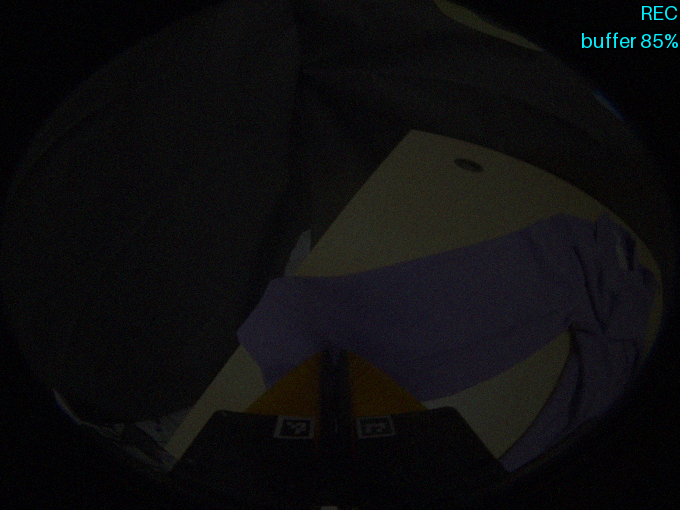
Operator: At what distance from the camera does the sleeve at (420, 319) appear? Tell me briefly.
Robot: Around 18.2 centimeters.
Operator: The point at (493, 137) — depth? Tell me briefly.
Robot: Looks like 42.9 centimeters.
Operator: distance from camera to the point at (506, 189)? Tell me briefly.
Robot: It's roughly 31.5 centimeters from the lens.
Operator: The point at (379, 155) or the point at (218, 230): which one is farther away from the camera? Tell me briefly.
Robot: I think the point at (379, 155).
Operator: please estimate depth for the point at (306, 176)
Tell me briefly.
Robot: The point at (306, 176) sits about 92.0 centimeters away.
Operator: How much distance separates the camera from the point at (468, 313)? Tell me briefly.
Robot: I'd say 17.9 centimeters.
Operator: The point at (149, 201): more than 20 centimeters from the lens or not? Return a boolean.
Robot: true
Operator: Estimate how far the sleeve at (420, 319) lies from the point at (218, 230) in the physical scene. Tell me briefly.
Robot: About 62.4 centimeters.
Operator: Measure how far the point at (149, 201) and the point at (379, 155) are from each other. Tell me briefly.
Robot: Close to 73.2 centimeters.
